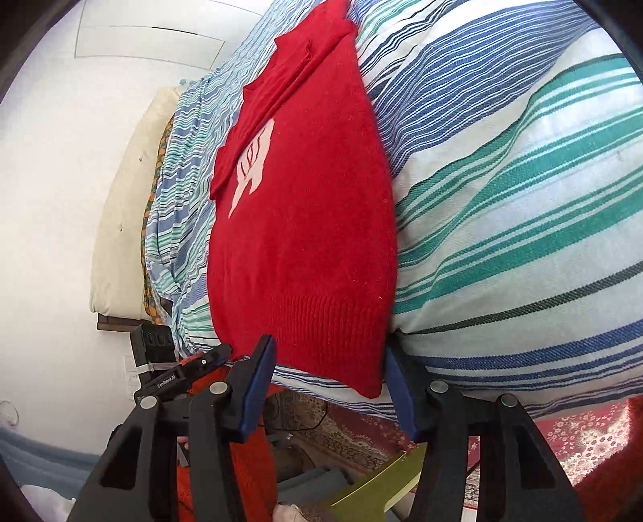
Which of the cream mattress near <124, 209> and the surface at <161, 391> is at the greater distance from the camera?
cream mattress near <124, 209>
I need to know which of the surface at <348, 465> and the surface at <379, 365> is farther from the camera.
surface at <348, 465>
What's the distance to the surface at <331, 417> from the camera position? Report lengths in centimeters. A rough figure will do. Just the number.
84
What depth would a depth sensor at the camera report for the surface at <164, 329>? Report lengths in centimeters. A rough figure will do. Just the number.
33
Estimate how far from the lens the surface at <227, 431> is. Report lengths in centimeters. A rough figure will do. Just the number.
6
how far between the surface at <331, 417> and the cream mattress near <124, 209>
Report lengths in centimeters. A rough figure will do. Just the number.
141
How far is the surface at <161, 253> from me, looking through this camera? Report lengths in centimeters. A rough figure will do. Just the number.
84
